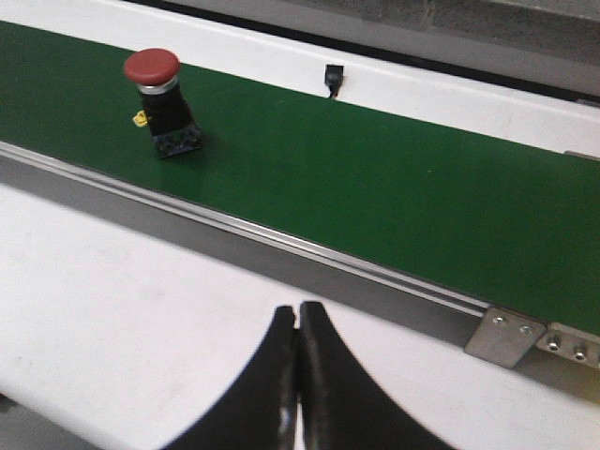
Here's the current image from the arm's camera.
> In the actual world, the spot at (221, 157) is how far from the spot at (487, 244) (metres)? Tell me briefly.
From the spot at (221, 157) to the spot at (487, 244) it is 0.202 m.
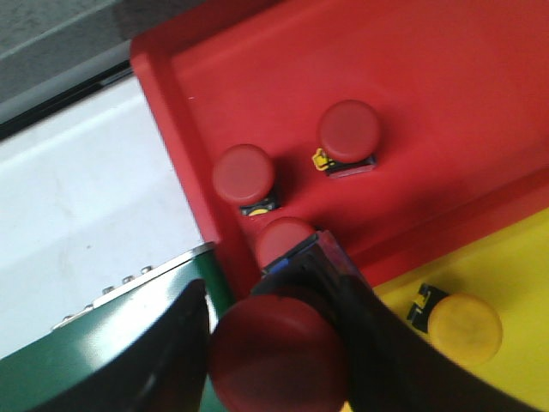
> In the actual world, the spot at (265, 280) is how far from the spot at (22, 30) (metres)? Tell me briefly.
From the spot at (265, 280) to the spot at (22, 30) it is 0.248 m.
